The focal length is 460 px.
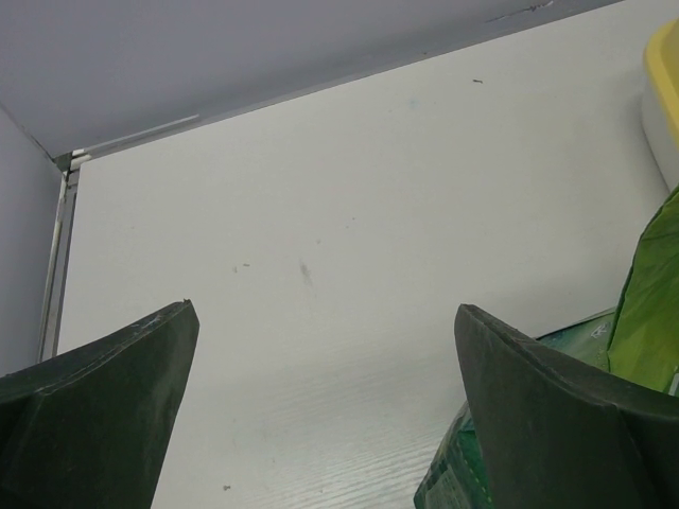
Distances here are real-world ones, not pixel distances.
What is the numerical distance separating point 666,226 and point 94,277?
20.95 inches

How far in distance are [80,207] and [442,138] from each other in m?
0.453

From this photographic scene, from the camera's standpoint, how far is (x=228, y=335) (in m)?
0.441

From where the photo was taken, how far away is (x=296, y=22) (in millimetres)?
572

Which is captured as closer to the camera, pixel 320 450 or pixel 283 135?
pixel 320 450

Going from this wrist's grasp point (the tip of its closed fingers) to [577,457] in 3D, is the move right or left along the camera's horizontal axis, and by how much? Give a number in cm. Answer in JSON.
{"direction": "right", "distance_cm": 4.1}

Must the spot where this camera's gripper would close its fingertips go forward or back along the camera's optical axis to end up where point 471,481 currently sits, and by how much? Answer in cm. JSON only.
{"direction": "forward", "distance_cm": 8.5}

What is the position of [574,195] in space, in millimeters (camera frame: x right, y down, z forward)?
(233, -58, 454)

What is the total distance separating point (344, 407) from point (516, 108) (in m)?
0.387

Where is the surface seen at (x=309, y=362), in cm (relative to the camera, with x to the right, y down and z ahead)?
(-2.7, 9.7, 41.2)

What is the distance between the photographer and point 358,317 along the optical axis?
0.427 m

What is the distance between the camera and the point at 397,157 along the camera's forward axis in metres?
0.523

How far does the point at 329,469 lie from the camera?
0.361m

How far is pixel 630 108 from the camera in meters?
0.501

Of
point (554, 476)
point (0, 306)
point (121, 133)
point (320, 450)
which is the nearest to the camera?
point (554, 476)

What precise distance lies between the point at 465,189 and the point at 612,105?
198 mm

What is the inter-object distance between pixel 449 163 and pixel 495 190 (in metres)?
0.061

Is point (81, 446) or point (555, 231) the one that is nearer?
point (81, 446)

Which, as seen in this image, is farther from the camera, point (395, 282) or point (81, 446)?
point (395, 282)

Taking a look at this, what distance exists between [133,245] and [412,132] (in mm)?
348

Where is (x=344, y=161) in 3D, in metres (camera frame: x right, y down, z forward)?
(0.006, -0.107, 0.534)

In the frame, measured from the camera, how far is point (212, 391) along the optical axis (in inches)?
16.29

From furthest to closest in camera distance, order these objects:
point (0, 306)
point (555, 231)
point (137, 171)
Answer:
point (137, 171)
point (0, 306)
point (555, 231)

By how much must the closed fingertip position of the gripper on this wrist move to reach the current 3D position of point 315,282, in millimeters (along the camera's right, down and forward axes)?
(-19, 10, 307)

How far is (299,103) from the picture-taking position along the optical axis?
60.3 cm

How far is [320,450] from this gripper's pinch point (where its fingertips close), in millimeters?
262

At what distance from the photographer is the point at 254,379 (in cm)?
41.3
